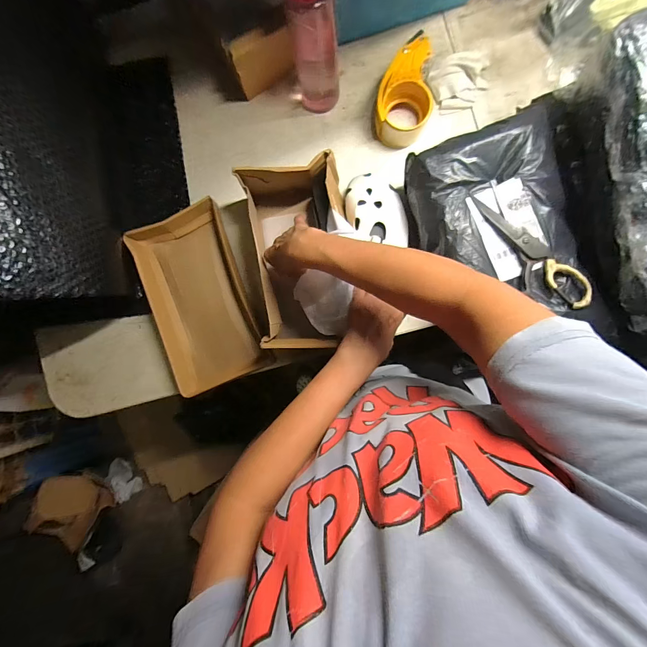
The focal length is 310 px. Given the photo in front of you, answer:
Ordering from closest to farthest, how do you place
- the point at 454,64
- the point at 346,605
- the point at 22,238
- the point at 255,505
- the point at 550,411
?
the point at 346,605 → the point at 550,411 → the point at 255,505 → the point at 22,238 → the point at 454,64

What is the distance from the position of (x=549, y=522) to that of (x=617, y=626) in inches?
1.38

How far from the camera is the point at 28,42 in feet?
1.501

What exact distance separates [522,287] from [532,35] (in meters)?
0.462

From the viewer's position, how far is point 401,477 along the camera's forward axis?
196 millimetres

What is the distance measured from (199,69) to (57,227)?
1.331 ft

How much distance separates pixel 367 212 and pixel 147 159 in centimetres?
43.4

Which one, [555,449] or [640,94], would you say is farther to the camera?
[640,94]

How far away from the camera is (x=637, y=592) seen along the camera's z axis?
11.4 centimetres

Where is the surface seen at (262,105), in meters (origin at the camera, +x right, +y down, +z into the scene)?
(-0.116, -0.412, 0.584)

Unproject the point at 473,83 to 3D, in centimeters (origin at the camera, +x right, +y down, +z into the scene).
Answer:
(24.9, -39.9, 51.4)

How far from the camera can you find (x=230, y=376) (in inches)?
22.42

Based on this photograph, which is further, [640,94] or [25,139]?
[25,139]

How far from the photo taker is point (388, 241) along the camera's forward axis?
1.653ft

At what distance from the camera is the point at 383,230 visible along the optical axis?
504 mm

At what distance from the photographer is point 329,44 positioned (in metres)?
0.454

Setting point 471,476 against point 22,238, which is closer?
point 471,476

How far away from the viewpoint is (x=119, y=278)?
0.514 meters

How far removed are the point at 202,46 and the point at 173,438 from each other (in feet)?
3.697

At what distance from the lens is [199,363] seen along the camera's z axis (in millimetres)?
576

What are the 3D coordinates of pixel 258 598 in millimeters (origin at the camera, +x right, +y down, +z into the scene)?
(-39, 164, 185)

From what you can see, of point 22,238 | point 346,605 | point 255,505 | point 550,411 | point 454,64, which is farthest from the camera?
point 454,64

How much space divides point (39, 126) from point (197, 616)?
56.8cm
